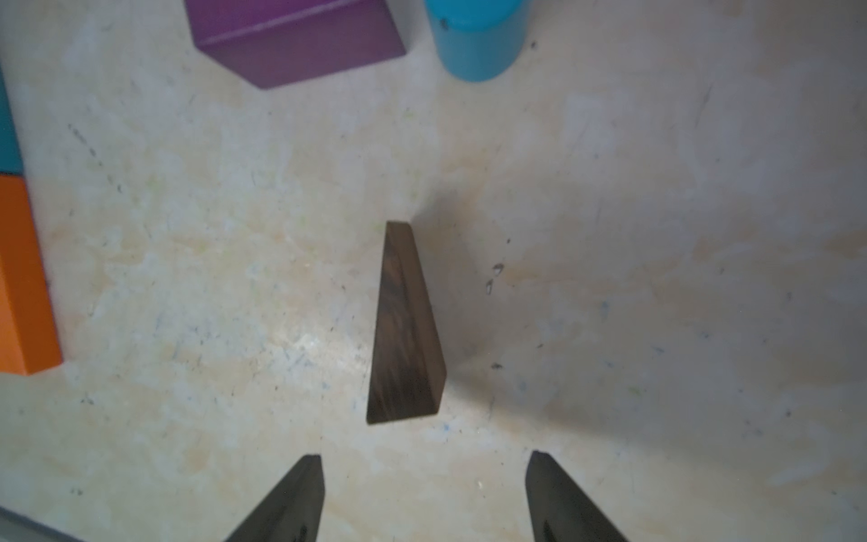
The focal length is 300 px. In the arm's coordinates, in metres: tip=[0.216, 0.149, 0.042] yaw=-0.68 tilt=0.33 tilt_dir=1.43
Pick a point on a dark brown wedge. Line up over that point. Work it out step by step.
Dark brown wedge: pixel (403, 329)
Where the gripper would land: (443, 403)
Offset right in the picture ≈ -0.009 m
Offset up in the picture ≈ 0.038 m
Picture right, in the arm's axes = (cos(yaw), sin(yaw)) = (cos(-0.68), sin(-0.68)) = (0.778, -0.629)
Picture up, in the arm's axes = (-sin(yaw), cos(yaw)) = (0.629, 0.778)
Move = offset right × picture right + offset up × picture up = -0.009 × (0.778, -0.629) + 0.038 × (0.629, 0.778) = (0.017, 0.035) m
Target = tip + move = (0.216, 0.149) + (0.017, 0.035) = (0.233, 0.184) m
Distance to move = √(0.017² + 0.035²) = 0.039 m
Lined up to begin with (within 0.02 m)? 0.039 ≥ 0.02, so no
